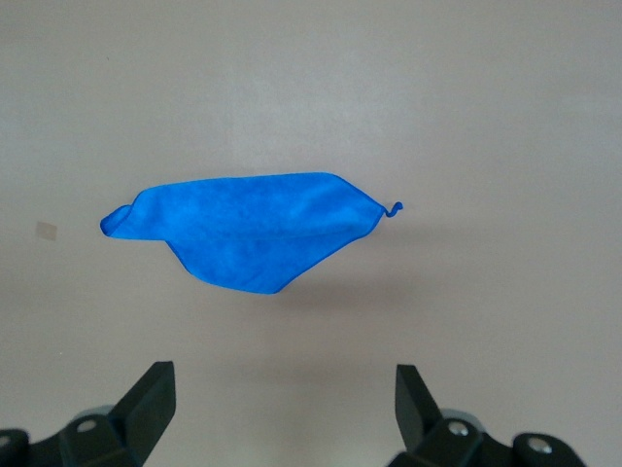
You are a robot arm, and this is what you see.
How far is pixel <293, 322> from where the picture was taken? Tell me briefly.
Answer:
Maybe 56.4 cm.
Is pixel <440, 275> less than 100 cm away from where the picture was taken? Write 1 for yes and 0 for no.
Answer:
1
depth from camera for pixel <329, 316>
Answer in a sentence.
Answer:
Its depth is about 56.1 cm.
How far is pixel <77, 155> from where the picture was taken? Answer in a sentence.
Answer:
That's 52.6 cm.
closest to cam between pixel <52, 284> and pixel <160, 429>? Tell me briefly.
Answer:
Pixel <160, 429>, I think.
Quick one: depth of pixel <522, 65>? Answer in a sentence.
Answer:
It's 49.3 cm away.
Straight-line distance, pixel <522, 65> to pixel <329, 316>? Answer in a sentence.
Answer:
That's roughly 43.3 cm.
